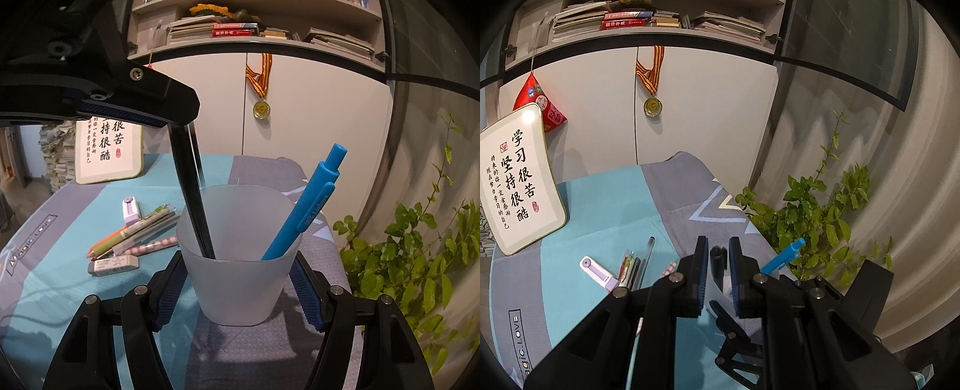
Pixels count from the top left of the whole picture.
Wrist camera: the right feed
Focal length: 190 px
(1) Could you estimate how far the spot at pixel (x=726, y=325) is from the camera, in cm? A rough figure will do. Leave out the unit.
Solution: 14
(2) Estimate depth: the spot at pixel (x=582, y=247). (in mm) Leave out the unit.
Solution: 232
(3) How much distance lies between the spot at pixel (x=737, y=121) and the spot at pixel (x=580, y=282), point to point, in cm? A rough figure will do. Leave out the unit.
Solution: 69
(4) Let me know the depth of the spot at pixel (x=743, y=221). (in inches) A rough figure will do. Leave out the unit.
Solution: 14
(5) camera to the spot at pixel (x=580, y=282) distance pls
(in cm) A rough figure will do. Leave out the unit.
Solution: 19
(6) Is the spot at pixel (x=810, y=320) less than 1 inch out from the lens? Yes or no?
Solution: No
